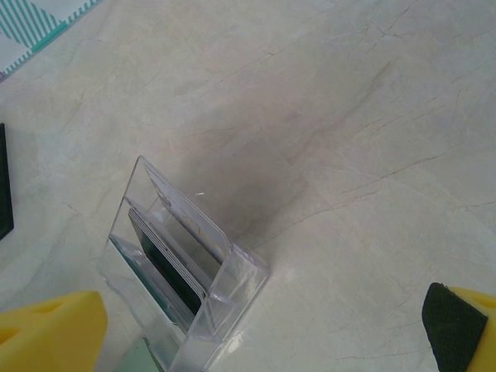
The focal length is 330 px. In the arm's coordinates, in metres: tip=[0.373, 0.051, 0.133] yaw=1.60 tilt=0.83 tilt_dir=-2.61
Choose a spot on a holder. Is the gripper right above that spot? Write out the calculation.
Holder: pixel (189, 352)
Going straight down, the gripper lands at: (361, 283)
Error right in the image ≈ -0.100 m
Error up in the image ≈ -0.041 m
Image right, in the arm's axes = (cos(yaw), sin(yaw)) = (cos(1.60), sin(1.60)) = (-0.029, 1.000)
Image up, in the arm's axes = (-sin(yaw), cos(yaw)) = (-1.000, -0.029)
Move = error right * image right + error up * image up = -0.100 * (-0.029, 1.000) + (-0.041) * (-1.000, -0.029) = (0.044, -0.099) m
New position = tip + move = (0.373, 0.051) + (0.044, -0.099) = (0.417, -0.048) m
Length of the move = sqrt(0.044^2 + (-0.099)^2) = 0.108 m
Lined up (within 0.02 m)? 0.108 >= 0.02, so no
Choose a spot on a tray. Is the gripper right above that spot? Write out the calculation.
Tray: pixel (183, 289)
Going straight down, the gripper lands at: (361, 283)
Error right in the image ≈ -0.099 m
Error up in the image ≈ -0.003 m
Image right, in the arm's axes = (cos(yaw), sin(yaw)) = (cos(1.60), sin(1.60)) = (-0.029, 1.000)
Image up, in the arm's axes = (-sin(yaw), cos(yaw)) = (-1.000, -0.029)
Move = error right * image right + error up * image up = -0.099 * (-0.029, 1.000) + (-0.003) * (-1.000, -0.029) = (0.006, -0.099) m
New position = tip + move = (0.373, 0.051) + (0.006, -0.099) = (0.379, -0.048) m
Length of the move = sqrt(0.006^2 + (-0.099)^2) = 0.099 m
Lined up (within 0.02 m)? 0.099 >= 0.02, so no
